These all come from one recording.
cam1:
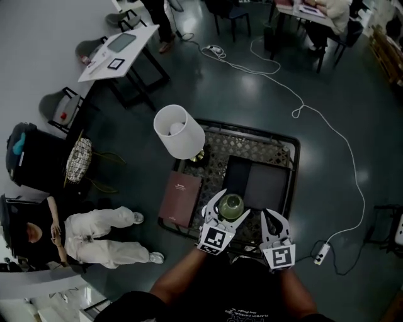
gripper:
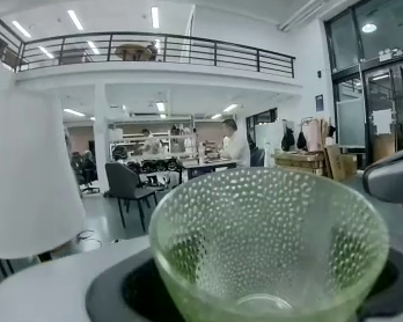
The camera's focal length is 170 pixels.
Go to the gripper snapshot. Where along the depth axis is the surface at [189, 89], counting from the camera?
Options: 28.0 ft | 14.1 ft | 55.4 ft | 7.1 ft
14.1 ft
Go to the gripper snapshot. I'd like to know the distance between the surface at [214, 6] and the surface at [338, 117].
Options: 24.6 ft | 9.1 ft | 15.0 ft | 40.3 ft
15.0 ft
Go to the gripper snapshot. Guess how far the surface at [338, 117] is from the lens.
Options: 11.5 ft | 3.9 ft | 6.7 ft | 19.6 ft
11.5 ft
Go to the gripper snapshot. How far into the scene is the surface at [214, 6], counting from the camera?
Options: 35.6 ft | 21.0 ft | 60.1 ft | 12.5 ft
12.5 ft
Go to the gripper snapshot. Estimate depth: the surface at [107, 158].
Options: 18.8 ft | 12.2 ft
12.2 ft
